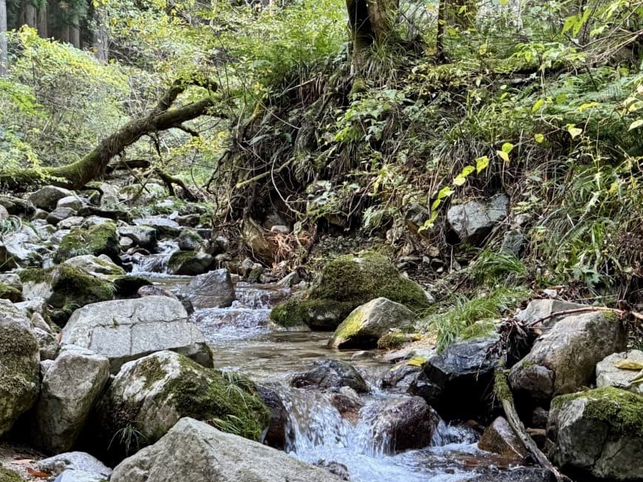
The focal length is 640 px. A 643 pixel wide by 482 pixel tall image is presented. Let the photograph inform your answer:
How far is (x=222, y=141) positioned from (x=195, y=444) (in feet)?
30.2

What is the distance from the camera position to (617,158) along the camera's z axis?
18.7 feet

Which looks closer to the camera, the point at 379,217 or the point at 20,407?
the point at 20,407

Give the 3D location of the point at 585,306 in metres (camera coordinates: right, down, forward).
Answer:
(1.79, 0.45, 4.34)

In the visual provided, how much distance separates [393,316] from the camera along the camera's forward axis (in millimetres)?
5764

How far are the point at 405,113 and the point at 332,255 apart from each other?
1.92 metres

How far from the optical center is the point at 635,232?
486 centimetres

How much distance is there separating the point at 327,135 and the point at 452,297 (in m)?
2.82

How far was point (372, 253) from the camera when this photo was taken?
7089 millimetres

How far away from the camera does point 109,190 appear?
14891 millimetres

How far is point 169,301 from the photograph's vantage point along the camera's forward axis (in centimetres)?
422

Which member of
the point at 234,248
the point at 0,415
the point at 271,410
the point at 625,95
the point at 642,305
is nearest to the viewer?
the point at 0,415

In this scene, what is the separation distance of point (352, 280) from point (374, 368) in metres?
1.72

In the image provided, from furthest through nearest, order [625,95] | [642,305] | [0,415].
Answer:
[625,95], [642,305], [0,415]

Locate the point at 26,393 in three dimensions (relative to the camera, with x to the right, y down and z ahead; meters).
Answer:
(-1.35, 0.70, 2.94)

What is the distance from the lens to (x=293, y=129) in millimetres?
9379

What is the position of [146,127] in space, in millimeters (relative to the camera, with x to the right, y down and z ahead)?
(-3200, -2067, 11824)

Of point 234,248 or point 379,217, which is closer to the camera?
point 379,217

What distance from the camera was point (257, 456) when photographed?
83.6 inches

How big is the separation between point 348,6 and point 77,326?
570 centimetres

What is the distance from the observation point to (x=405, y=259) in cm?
711

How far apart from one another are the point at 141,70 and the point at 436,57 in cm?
1123
